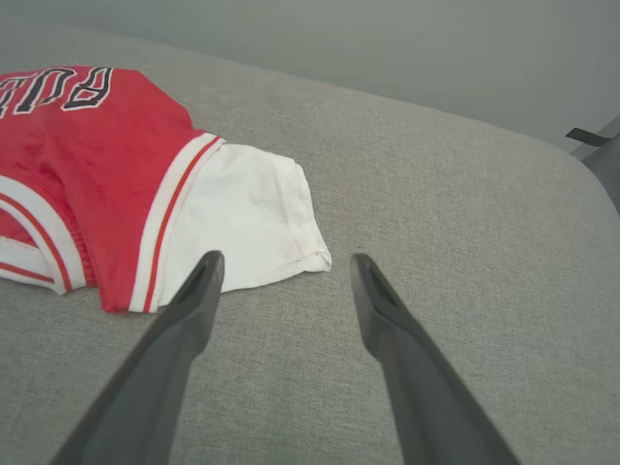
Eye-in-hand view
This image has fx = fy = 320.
Query: What's the camera depth reading for the spot at pixel 298,333? No need to be exact. Reply in plain English.
Result: 20cm from the camera.
Query: What's the camera depth reading for the spot at pixel 313,132? No need to be exact. Reply in plain English.
Result: 29cm from the camera.
Query: What's the camera depth reading for the spot at pixel 325,289? No need to be exact. Reply in plain English.
Result: 22cm from the camera.
Query: What's the camera depth reading for the spot at pixel 355,210? No need to be exact. Reply in plain English.
Result: 26cm from the camera.
Query: What's the camera depth reading for the spot at pixel 237,219? No need to be exact. Reply in plain English.
Result: 21cm from the camera.
